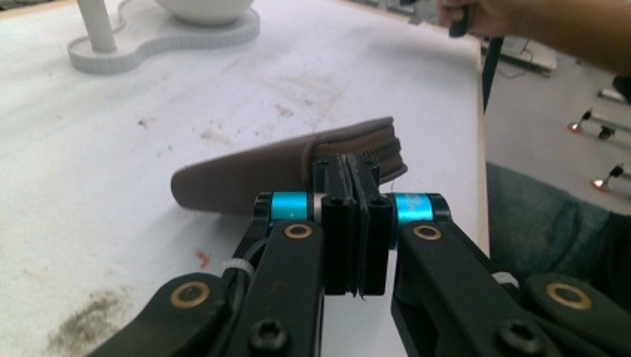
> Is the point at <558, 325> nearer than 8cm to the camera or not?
Yep
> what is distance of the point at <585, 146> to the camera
It's 169.0cm away.
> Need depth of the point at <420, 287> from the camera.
Approximately 6.6cm.
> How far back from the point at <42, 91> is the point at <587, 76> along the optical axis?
Around 232.8cm, I think.
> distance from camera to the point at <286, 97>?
It's roughly 31.7cm from the lens.
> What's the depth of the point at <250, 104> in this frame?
The depth is 29.7cm.
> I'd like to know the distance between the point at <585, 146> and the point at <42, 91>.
roughly 218.3cm
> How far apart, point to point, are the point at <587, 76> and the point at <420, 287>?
I get 343.9cm.
